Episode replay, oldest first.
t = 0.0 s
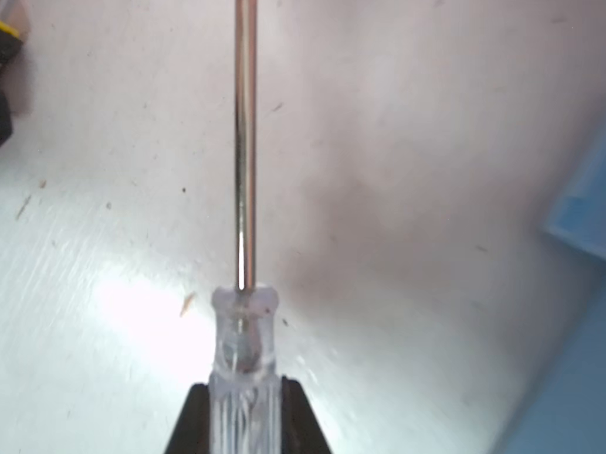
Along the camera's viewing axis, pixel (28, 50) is 5 inches out.
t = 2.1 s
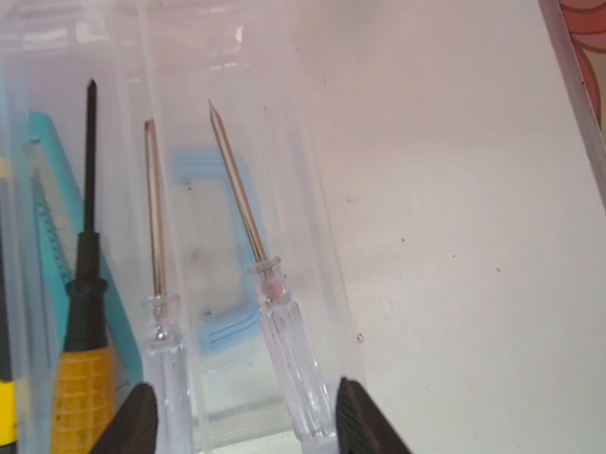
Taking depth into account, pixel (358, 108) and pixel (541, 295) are 7 inches apart.
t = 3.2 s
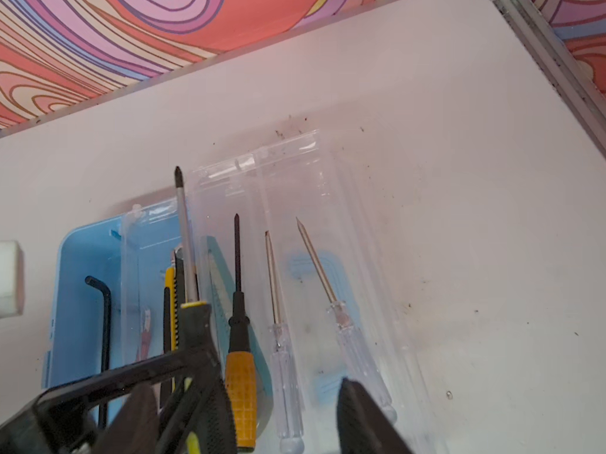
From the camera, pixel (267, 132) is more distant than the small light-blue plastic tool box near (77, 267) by 4 inches.
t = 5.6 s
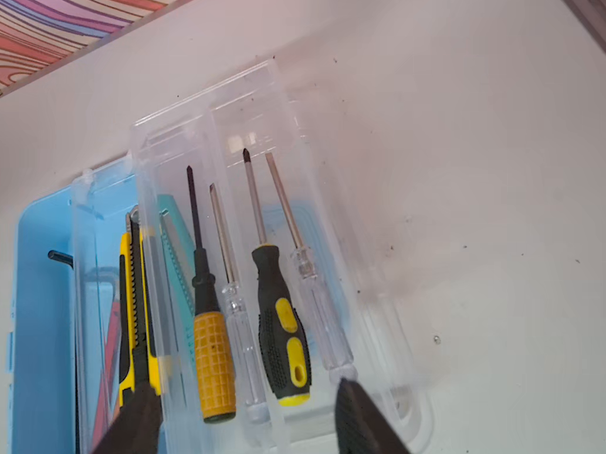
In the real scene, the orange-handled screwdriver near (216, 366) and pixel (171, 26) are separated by 17 inches, point to point.
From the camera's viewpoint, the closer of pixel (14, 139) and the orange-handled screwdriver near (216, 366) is the orange-handled screwdriver near (216, 366).
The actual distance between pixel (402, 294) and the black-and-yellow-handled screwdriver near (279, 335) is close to 6 inches.
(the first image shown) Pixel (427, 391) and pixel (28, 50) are 7 inches apart.
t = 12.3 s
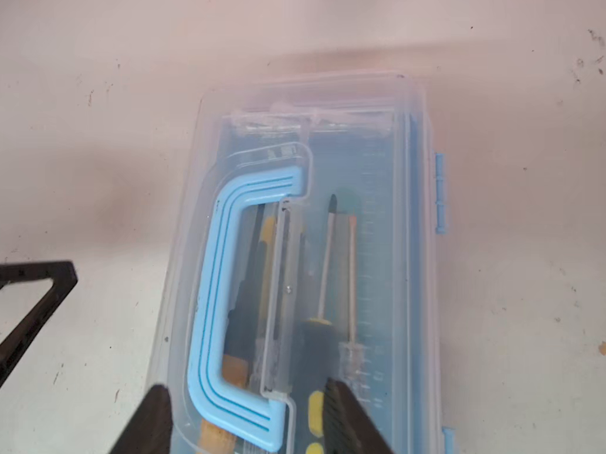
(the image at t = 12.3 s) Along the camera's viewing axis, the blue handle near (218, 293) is 8 inches out.
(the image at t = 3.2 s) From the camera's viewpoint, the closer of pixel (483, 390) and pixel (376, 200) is pixel (483, 390).
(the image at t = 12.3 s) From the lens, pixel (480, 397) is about 12 inches away.
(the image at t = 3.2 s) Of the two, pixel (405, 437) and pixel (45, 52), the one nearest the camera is pixel (405, 437).
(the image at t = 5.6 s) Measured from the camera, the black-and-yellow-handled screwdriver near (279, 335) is 9 inches away.
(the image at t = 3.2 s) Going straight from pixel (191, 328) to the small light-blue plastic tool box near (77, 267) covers 11 inches.
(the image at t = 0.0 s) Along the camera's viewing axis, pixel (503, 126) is 5 inches out.
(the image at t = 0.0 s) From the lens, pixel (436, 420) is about 6 inches away.
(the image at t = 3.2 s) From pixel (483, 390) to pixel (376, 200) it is 7 inches.
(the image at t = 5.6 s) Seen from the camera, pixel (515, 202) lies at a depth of 14 inches.
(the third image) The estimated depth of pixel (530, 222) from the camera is 17 inches.
